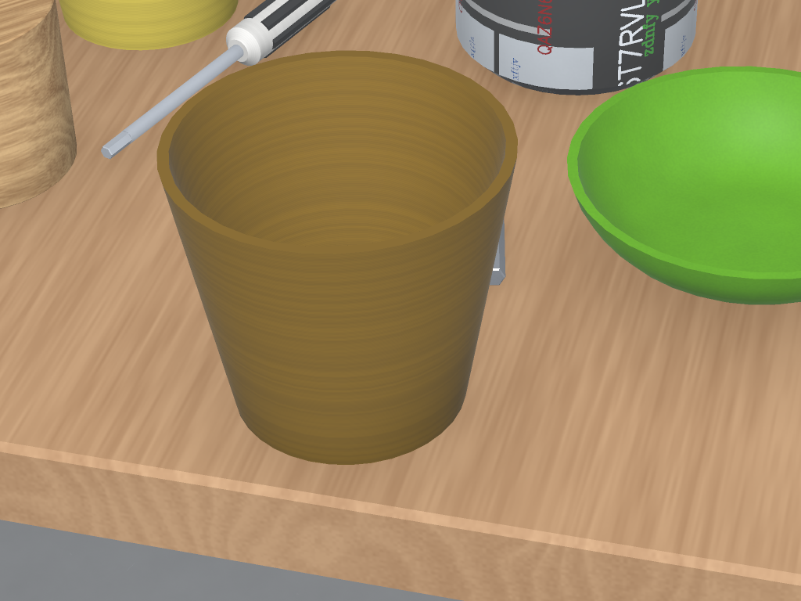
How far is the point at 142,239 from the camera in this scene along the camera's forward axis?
2.111 feet

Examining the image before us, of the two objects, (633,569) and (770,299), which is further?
(770,299)

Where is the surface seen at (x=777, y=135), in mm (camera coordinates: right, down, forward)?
(115, -50, 655)

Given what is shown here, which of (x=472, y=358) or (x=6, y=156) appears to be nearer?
(x=472, y=358)

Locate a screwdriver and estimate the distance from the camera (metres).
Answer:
[242, 48], 0.710 metres

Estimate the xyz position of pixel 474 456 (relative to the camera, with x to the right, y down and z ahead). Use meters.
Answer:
(0.019, 0.041, 0.564)

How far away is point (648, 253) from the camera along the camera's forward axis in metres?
0.584

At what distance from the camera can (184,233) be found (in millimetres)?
528

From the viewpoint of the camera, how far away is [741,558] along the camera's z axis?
531 millimetres

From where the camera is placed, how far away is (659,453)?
562 mm

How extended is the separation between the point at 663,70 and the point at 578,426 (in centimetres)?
17.1

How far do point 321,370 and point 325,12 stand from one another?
24.1cm

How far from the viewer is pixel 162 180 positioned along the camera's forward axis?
1.733 ft

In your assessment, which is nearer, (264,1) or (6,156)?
(6,156)

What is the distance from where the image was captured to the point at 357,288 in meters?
0.512

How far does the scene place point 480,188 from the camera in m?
0.561

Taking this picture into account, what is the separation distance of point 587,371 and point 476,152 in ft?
0.237

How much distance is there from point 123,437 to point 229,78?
0.100 m
